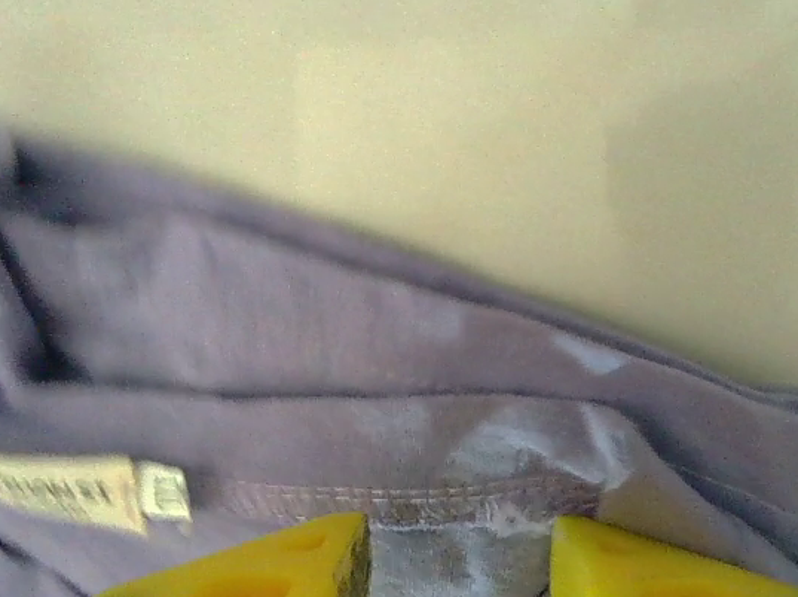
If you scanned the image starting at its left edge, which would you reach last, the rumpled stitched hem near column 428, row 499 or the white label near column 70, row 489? the rumpled stitched hem
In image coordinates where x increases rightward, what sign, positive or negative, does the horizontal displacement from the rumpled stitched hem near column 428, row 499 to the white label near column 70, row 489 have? negative
